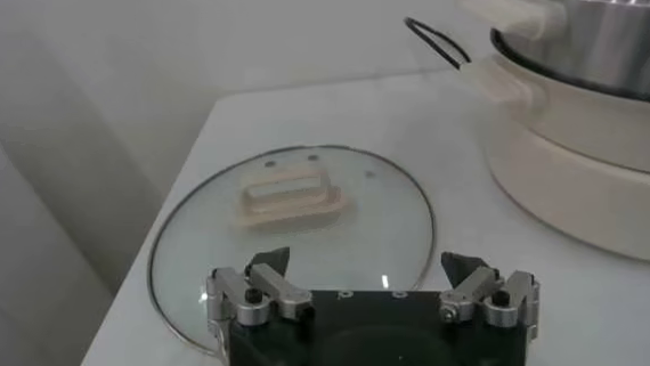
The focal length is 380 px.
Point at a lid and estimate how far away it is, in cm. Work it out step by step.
Position in the image: (325, 201)
Opposite edges: (148, 280), (423, 194)
Size in the image = √((423 − 148)² + (280 − 194)²) = 288 px
Real size ≈ 28.5 cm
Depth = focal length × real size ÷ size in the image = 380 × 28.5 ÷ 288 = 37.6 cm
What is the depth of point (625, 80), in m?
0.257
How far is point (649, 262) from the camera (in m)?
0.318
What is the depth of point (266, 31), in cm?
59.8
